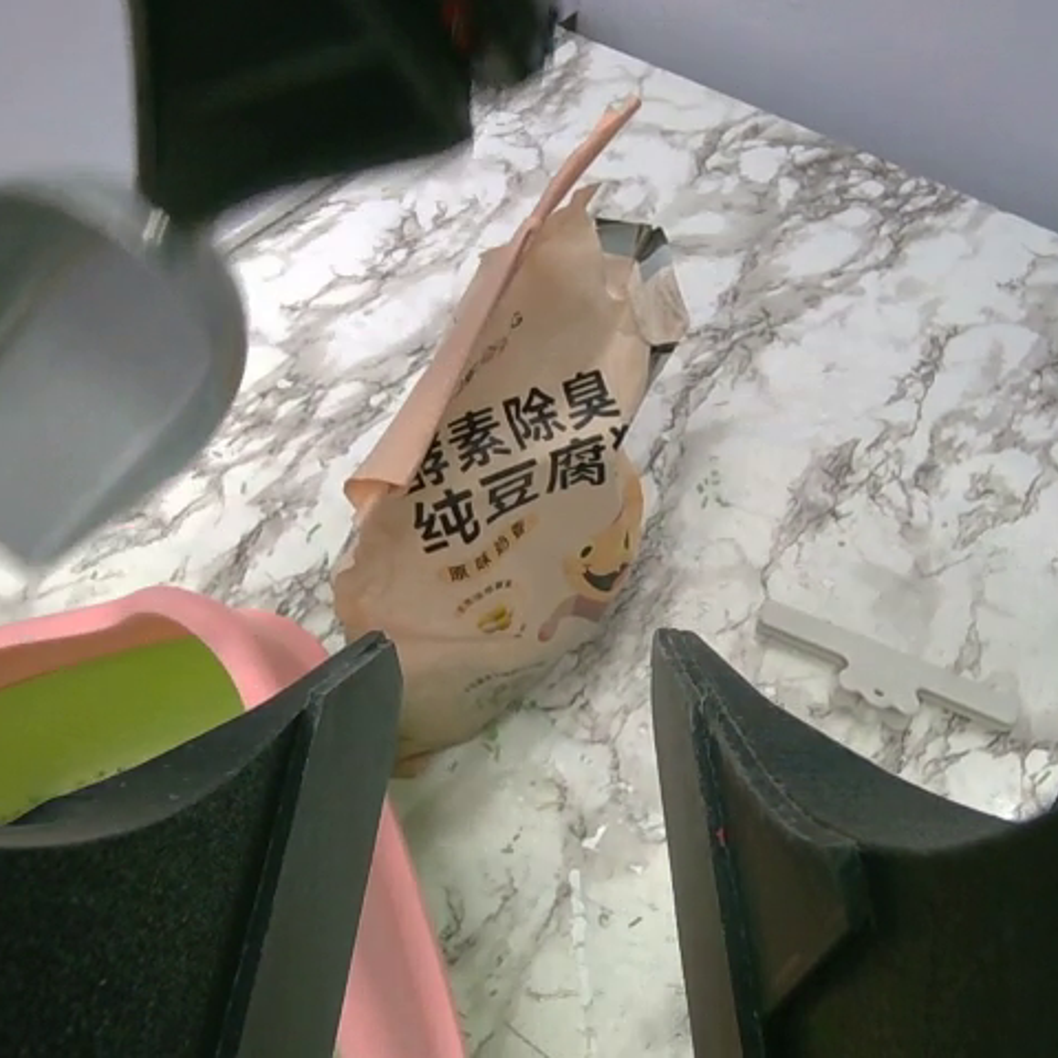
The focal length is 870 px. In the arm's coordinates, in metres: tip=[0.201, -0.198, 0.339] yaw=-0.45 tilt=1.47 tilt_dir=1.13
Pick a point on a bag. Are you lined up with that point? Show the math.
Bag: pixel (497, 497)
Going straight down, the gripper lands at: (570, 958)
Offset right in the image: about -0.025 m
Offset up in the image: about 0.152 m
Image right, in the arm's axes = (cos(yaw), sin(yaw)) = (cos(-0.45), sin(-0.45)) = (0.900, -0.435)
Image up, in the arm's axes = (-sin(yaw), cos(yaw)) = (0.435, 0.900)
Move = offset right * image right + offset up * image up = -0.025 * (0.900, -0.435) + 0.152 * (0.435, 0.900) = (0.044, 0.148) m
Goal = tip + move = (0.201, -0.198) + (0.044, 0.148) = (0.245, -0.050) m
Distance to move = sqrt(0.044^2 + 0.148^2) = 0.154 m
Lined up (within 0.02 m)? 0.154 >= 0.02, so no
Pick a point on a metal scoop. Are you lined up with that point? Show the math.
Metal scoop: pixel (80, 342)
Going straight down, the gripper lands at: (570, 958)
Offset right in the image: about -0.123 m
Offset up in the image: about 0.105 m
Image right, in the arm's axes = (cos(yaw), sin(yaw)) = (cos(-0.45), sin(-0.45)) = (0.900, -0.435)
Image up, in the arm's axes = (-sin(yaw), cos(yaw)) = (0.435, 0.900)
Move = offset right * image right + offset up * image up = -0.123 * (0.900, -0.435) + 0.105 * (0.435, 0.900) = (-0.065, 0.148) m
Goal = tip + move = (0.201, -0.198) + (-0.065, 0.148) = (0.136, -0.050) m
Distance to move = sqrt((-0.065)^2 + 0.148^2) = 0.162 m
Lined up (within 0.02 m)? 0.162 >= 0.02, so no
